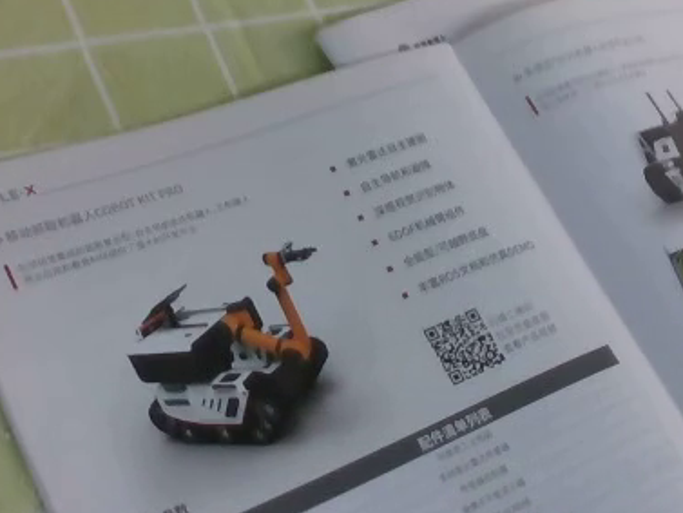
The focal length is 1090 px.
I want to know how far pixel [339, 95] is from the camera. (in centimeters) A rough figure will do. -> Somewhere near 43 cm.
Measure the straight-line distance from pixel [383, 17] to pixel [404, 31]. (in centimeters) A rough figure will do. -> It comes to 1 cm.
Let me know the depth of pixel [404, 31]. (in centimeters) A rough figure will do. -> Its depth is about 46 cm.
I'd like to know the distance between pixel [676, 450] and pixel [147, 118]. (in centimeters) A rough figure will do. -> About 22 cm.
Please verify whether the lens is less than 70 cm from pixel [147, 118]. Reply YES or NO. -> YES.
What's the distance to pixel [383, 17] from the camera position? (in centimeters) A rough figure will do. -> Looks like 46 cm.
